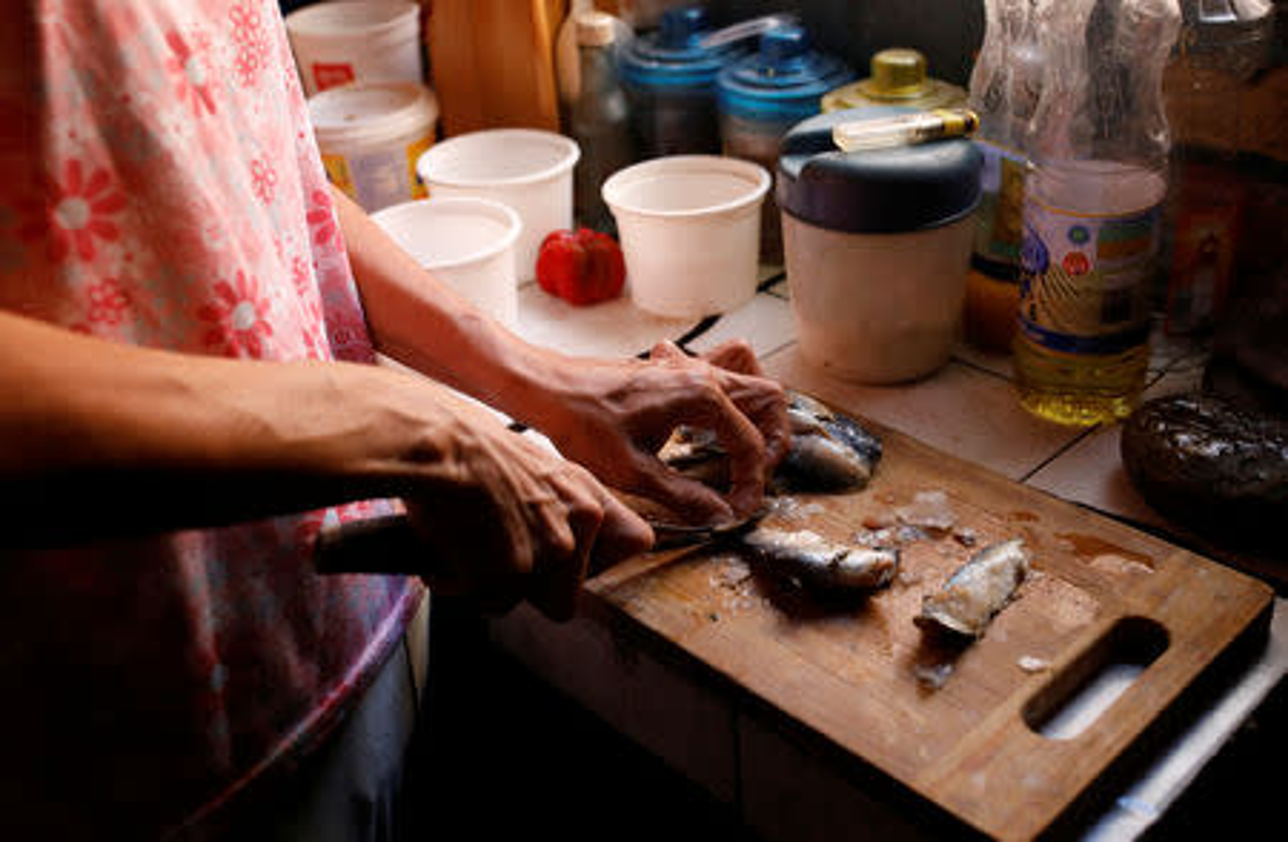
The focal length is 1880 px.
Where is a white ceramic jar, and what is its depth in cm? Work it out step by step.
Position in the image: (877, 250)
Opposite edges: (865, 110), (885, 382)
Apparent size = sqrt((885 - 865)^2 + (382 - 110)^2) = 273 px
Real size: about 17.4 cm
Depth = focal length * real size / apparent size = 1880 * 17.4 / 273 = 119.8 cm
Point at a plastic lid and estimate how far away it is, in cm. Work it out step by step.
Position in the image: (874, 178)
Opposite edges: (779, 170), (977, 187)
Apparent size = sqrt((977 - 779)^2 + (187 - 170)^2) = 199 px
Real size: about 12.3 cm
Depth = focal length * real size / apparent size = 1880 * 12.3 / 199 = 116.2 cm
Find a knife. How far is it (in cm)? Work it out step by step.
Position in the image: (410, 548)
Opposite edges: (313, 554), (759, 519)
Apparent size = sqrt((759 - 313)^2 + (554 - 519)^2) = 447 px
Real size: about 21.9 cm
Depth = focal length * real size / apparent size = 1880 * 21.9 / 447 = 92.1 cm
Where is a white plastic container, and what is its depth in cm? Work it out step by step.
Position in the image: (691, 233)
Opposite edges: (685, 156), (696, 316)
Apparent size = sqrt((696 - 685)^2 + (316 - 156)^2) = 160 px
Real size: about 11.5 cm
Depth = focal length * real size / apparent size = 1880 * 11.5 / 160 = 135.1 cm
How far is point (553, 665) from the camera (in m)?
1.162
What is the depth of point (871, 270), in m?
1.195
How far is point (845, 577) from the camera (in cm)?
102.6
